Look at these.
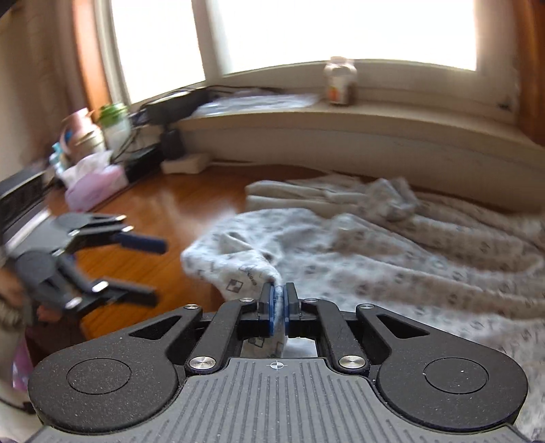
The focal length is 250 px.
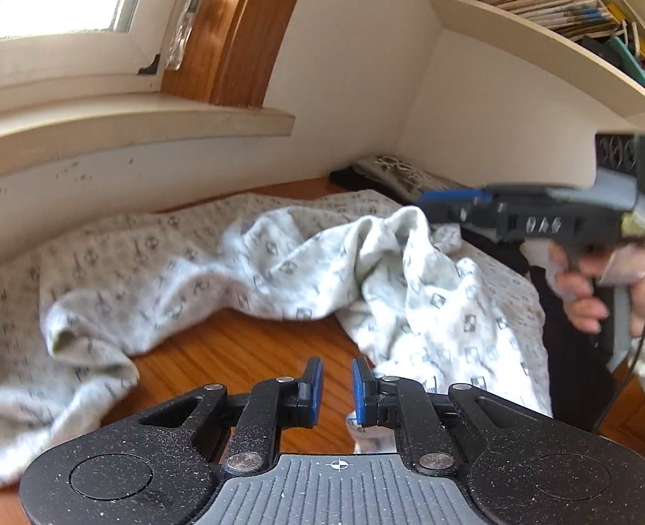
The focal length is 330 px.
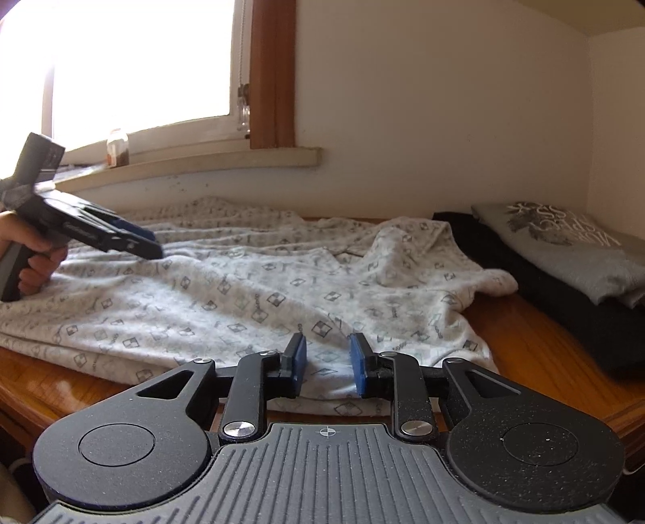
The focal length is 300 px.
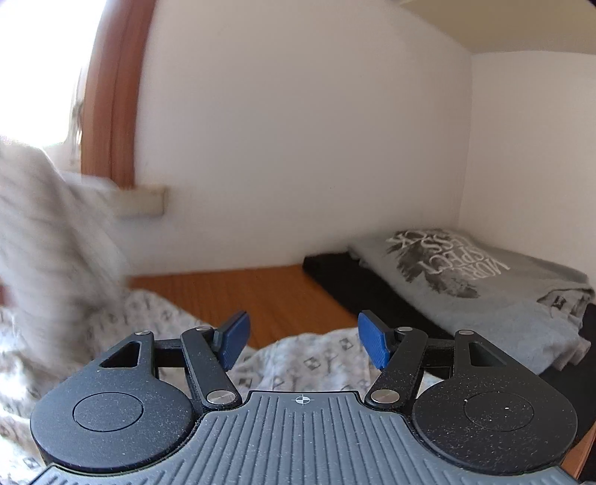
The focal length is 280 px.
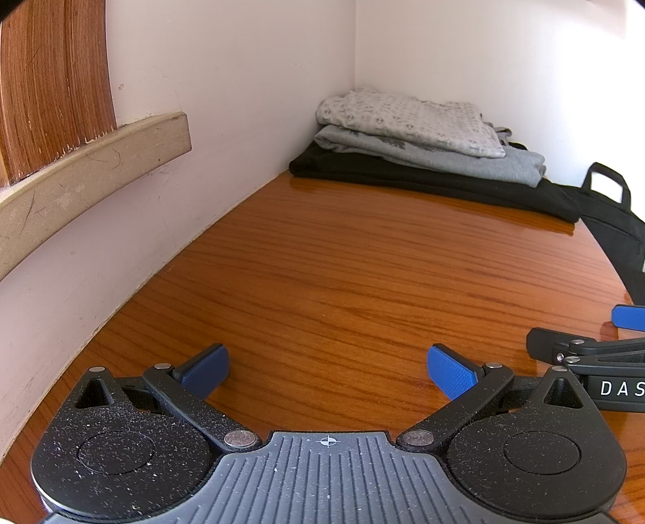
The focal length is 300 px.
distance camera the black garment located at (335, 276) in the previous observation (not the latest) around 351 millimeters
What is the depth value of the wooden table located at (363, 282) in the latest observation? around 207 millimeters
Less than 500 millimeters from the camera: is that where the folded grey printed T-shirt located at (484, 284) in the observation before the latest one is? yes
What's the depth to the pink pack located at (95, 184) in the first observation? around 460 millimeters
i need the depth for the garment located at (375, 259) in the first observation around 234 millimeters
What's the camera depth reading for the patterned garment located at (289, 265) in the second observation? around 239 millimeters
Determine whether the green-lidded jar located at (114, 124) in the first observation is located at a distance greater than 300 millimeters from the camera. yes
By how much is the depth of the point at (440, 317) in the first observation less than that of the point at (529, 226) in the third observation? 174 millimeters
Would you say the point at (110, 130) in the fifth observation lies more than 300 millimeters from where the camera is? no
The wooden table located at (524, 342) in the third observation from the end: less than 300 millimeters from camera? yes
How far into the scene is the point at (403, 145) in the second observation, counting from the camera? around 842 millimeters
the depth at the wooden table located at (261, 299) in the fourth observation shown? around 310 millimeters
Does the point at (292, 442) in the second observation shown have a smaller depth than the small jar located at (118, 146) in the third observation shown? yes
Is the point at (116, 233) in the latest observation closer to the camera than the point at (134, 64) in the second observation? yes
